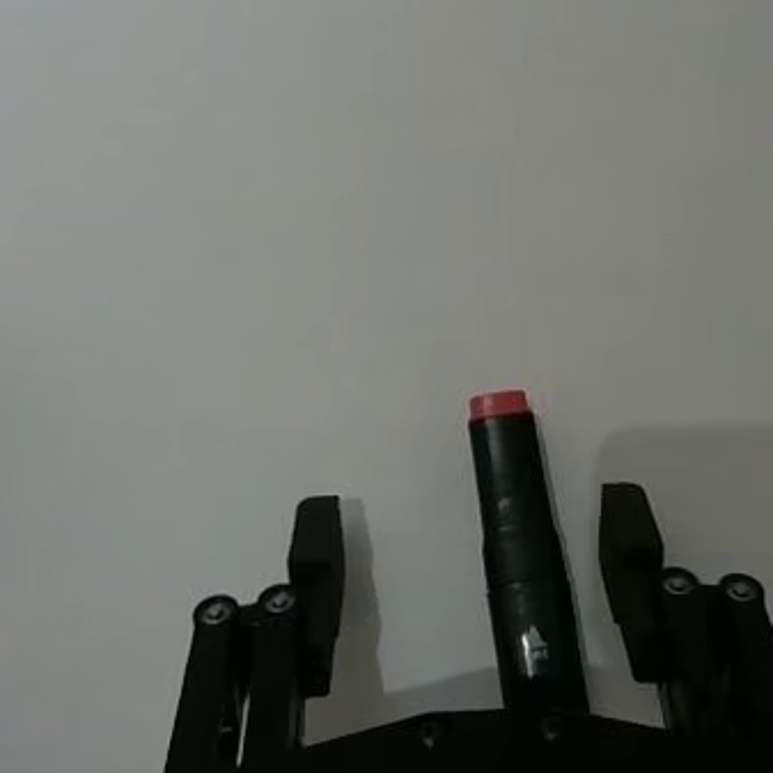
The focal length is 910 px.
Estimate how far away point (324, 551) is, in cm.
15.3
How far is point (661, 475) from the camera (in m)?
0.20
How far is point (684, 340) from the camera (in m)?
0.21
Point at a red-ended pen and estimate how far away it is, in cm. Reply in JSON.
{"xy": [533, 613], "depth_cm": 17.2}
